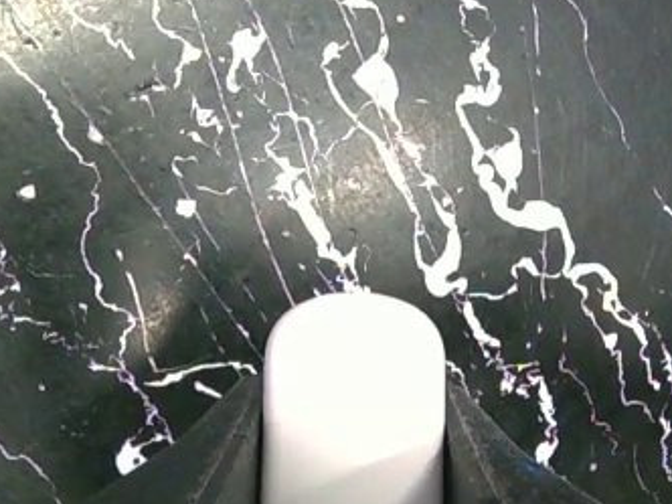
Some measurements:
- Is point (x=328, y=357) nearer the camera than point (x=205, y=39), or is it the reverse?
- Point (x=328, y=357), it seems.
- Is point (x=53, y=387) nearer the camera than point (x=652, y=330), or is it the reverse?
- Point (x=53, y=387), it seems.
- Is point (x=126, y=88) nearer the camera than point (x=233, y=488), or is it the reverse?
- Point (x=233, y=488), it seems.
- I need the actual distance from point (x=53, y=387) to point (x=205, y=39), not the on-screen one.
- 12.3 centimeters or so.
